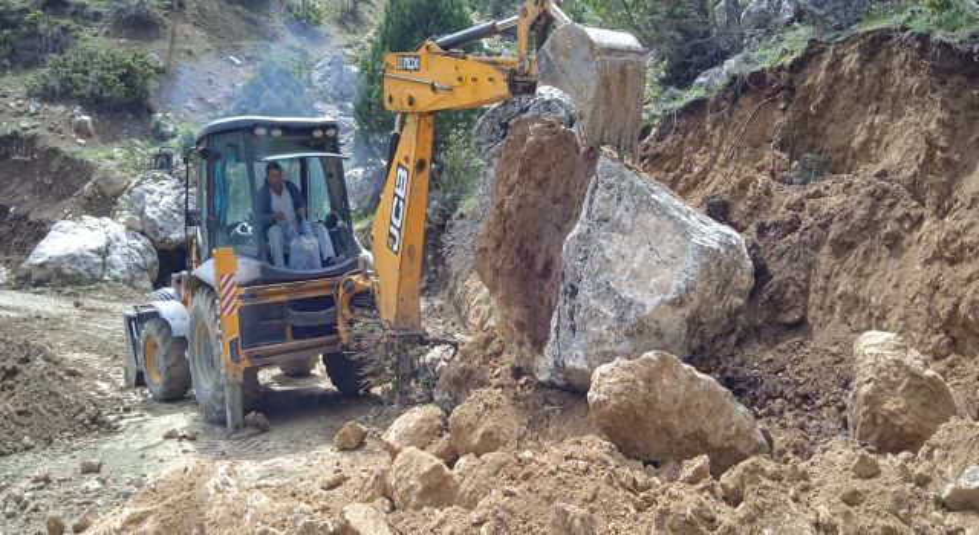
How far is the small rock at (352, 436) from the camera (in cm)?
729.7
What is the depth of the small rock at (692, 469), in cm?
460.2
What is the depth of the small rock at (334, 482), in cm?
604.1
